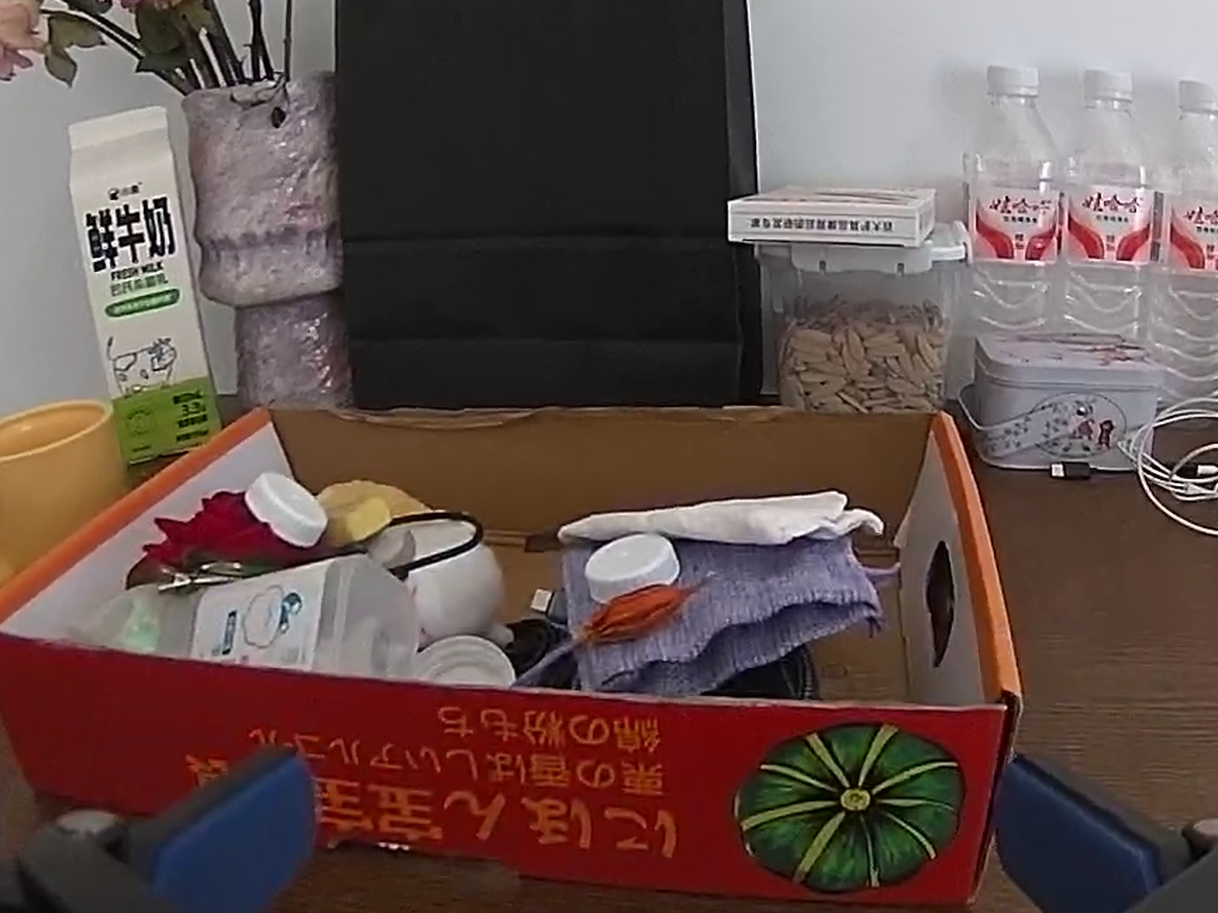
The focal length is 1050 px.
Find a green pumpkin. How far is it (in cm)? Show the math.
Pixel: (839, 809)
Edge pixels: (735, 808), (961, 808)
Apparent size = 961 − 735 = 226 px
True size ≈ 5.8 cm
Depth = focal length × true size / apparent size = 1050 × 5.8 / 226 = 26.9 cm
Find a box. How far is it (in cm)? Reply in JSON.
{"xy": [551, 784], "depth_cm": 27.1}
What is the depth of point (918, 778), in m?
0.251
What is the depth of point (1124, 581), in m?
0.442
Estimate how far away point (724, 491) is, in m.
0.473
